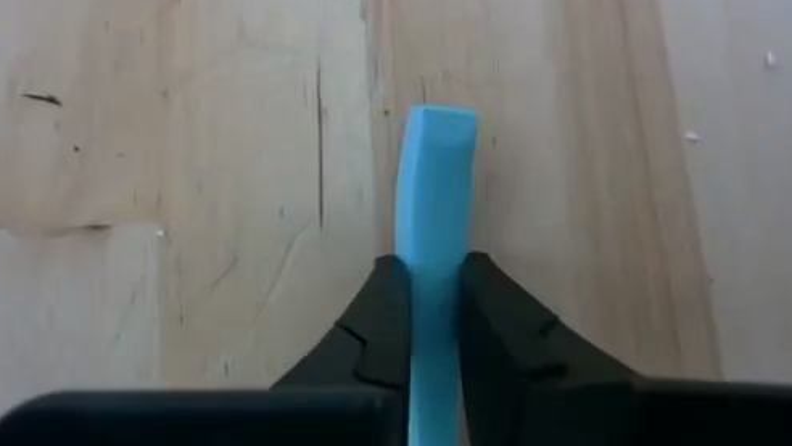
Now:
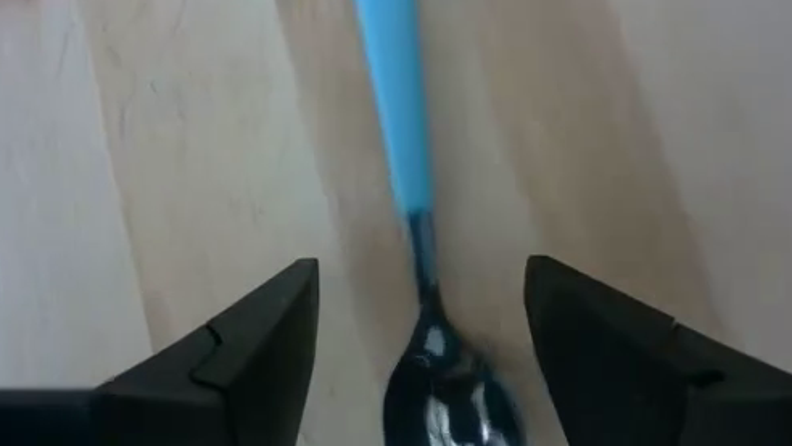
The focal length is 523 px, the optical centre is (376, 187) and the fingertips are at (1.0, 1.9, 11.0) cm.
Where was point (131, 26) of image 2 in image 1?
[210, 292]
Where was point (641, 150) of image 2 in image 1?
out of view
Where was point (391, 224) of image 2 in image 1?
out of view
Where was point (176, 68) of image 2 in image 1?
[254, 353]
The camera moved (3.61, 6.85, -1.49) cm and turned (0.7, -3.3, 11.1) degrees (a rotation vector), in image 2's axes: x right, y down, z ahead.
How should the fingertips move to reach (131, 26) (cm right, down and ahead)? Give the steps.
Match in image 1: (210, 292)
Lens distortion: small
Without the rotation = (210, 292) rotated by (-0.7, 3.3, -11.1) degrees = (265, 324)
Shift in y = 324 - 26 = 298 px
Pixels from centre = 324 - 187 = 137 px
Depth = (focal length * move down - pixels from centre * move ahead) / shift = (523 * 6.85 - 137 * (-1.49)) / 298 = (3582.55 - (-204.13)) / 298 = 3786.68 / 298 = 12.7 cm
Right of the camera = (x - centre x) * depth / focal length = (131 - 376) * 12.7 / 523 = -5.9 cm
Down from the camera = (y - centre y) * depth / focal length = (26 - 187) * 12.7 / 523 = -3.9 cm
Offset = (right, down, depth) - fingertips = (-5.9, -3.9, 12.7) - (1.0, 1.9, 11.0) = (-6.9, -5.8, 1.7) cm
Is that point where the fingertips would close? no
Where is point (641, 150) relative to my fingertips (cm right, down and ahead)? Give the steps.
Match in image 1: out of view, so can't triangulate
Depth by eye: about 12.2 cm
Right of the camera = (x - centre x) * depth / focal length = (641 - 376) * 12.2 / 523 = 6.2 cm
Down from the camera = (y - centre y) * depth / focal length = (150 - 187) * 12.2 / 523 = -0.9 cm
Offset = (right, down, depth) - fingertips = (6.2, -0.9, 12.2) - (1.0, 1.9, 11.0) = (5.2, -2.8, 1.2) cm
Is that point where the fingertips would close? no
